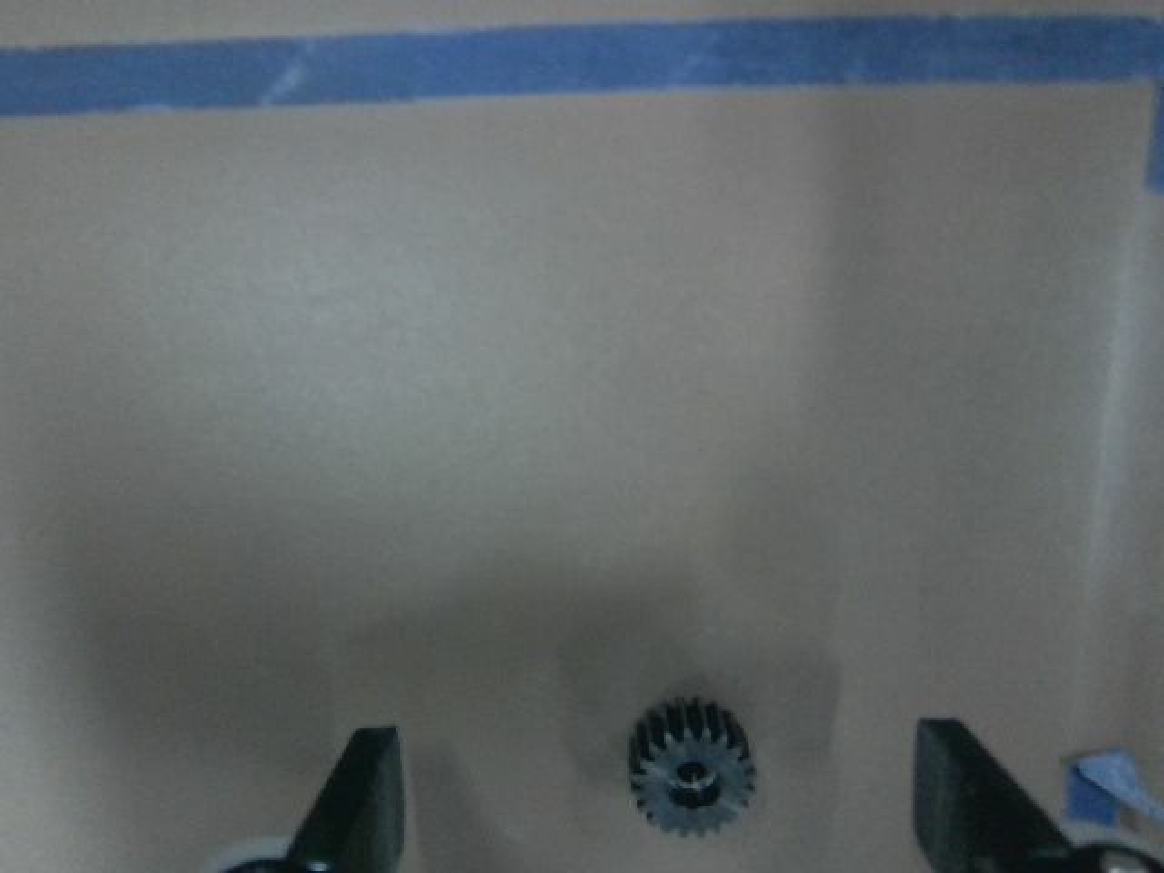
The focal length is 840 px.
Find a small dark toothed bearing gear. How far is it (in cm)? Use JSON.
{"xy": [693, 773], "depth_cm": 15.0}
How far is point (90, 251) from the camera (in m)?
0.138
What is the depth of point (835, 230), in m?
0.138
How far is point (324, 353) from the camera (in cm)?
14.1
